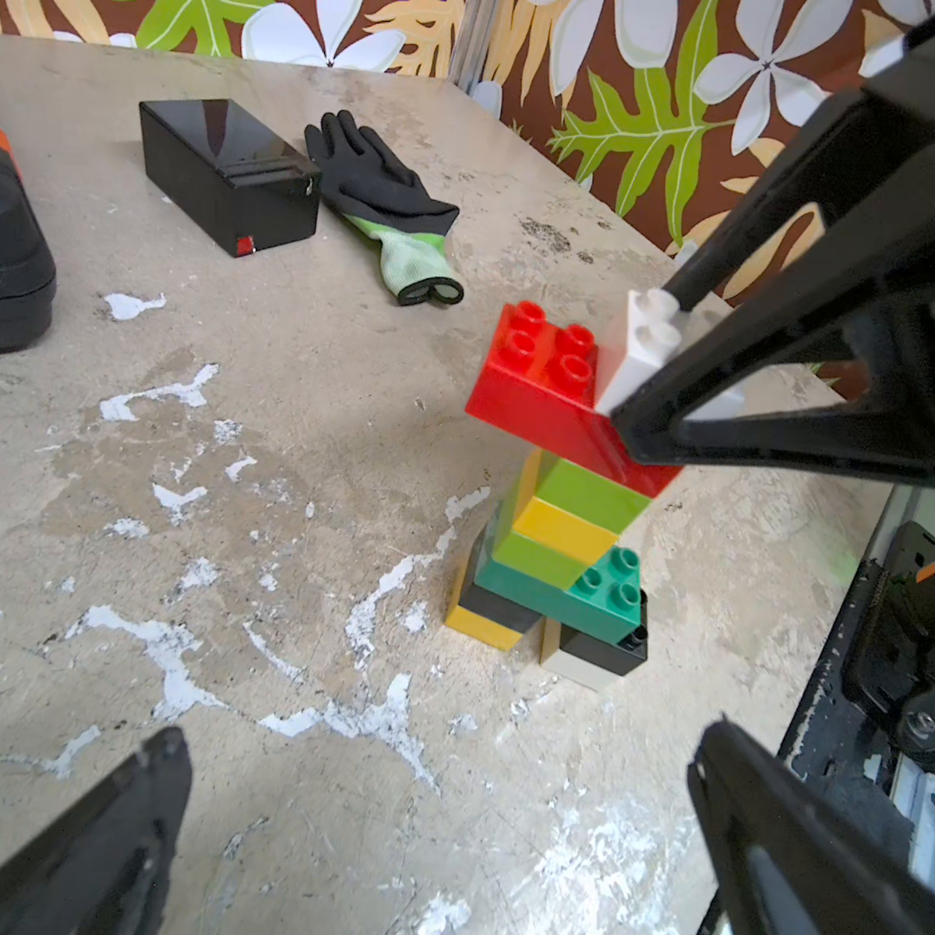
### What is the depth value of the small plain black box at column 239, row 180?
31.7 cm

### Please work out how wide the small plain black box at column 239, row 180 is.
7.8 cm

